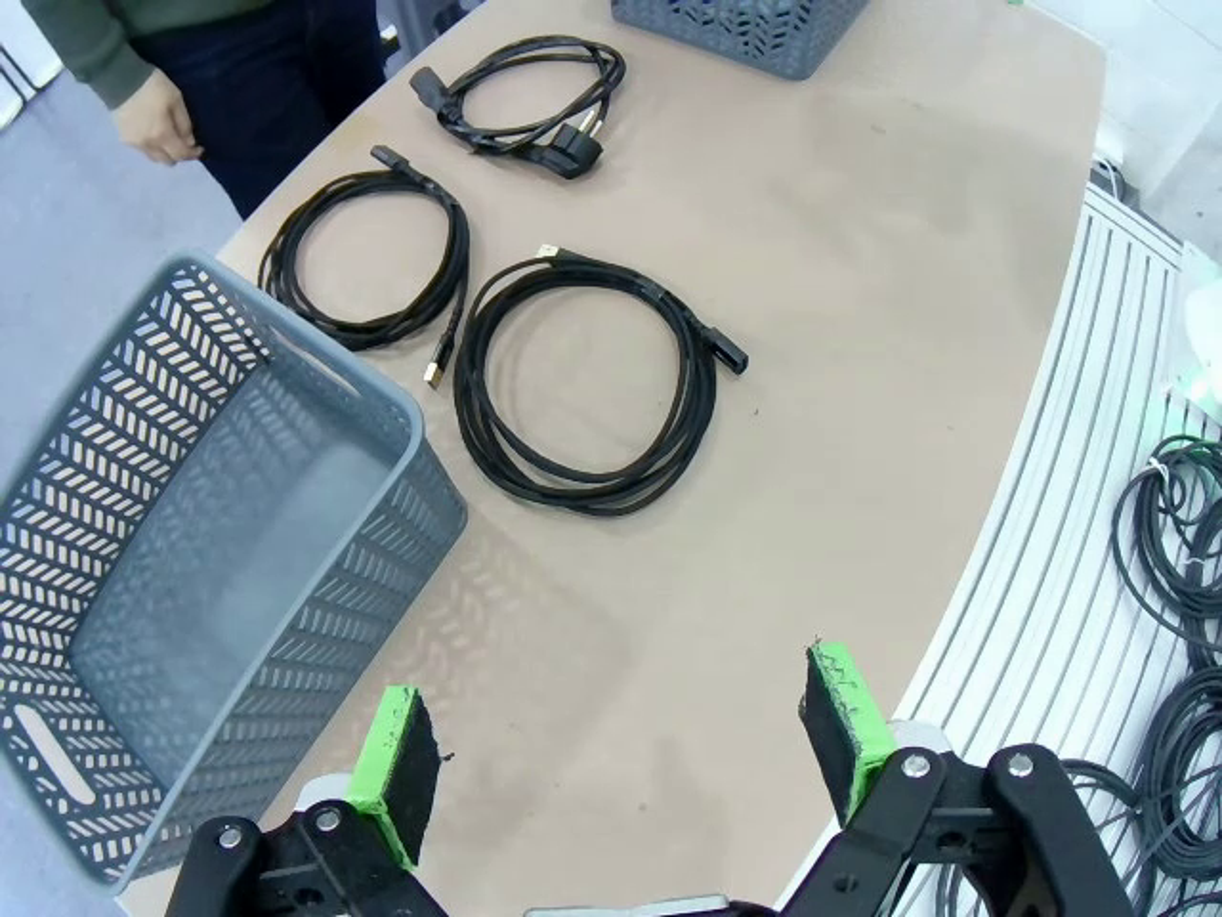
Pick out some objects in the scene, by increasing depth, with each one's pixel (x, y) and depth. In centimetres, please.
black power cord: [503, 457], 41.1 cm
gray plastic basket: [226, 518], 41.6 cm
black power cord: [566, 146], 46.4 cm
black power cord: [277, 268], 46.8 cm
coiled black cable: [1177, 520], 50.7 cm

